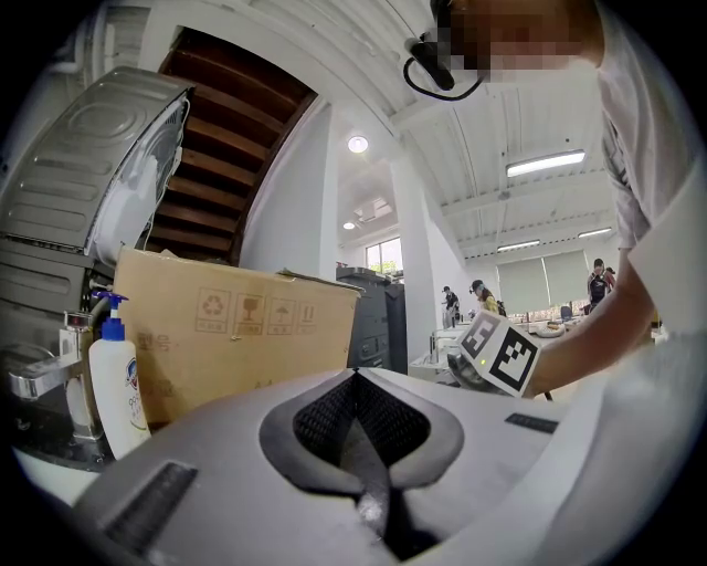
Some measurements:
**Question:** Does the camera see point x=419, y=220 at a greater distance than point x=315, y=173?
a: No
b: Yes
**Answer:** b: Yes

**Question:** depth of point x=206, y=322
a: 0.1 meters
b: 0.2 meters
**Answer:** b: 0.2 meters

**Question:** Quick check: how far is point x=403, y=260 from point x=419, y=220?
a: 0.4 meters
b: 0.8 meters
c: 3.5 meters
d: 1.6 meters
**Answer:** a: 0.4 meters

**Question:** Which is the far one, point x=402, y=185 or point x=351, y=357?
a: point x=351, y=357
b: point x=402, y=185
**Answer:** b: point x=402, y=185

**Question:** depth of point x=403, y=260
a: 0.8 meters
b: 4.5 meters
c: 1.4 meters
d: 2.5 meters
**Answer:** c: 1.4 meters

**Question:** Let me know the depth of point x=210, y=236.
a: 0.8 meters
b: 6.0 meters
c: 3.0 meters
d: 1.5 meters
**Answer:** d: 1.5 meters

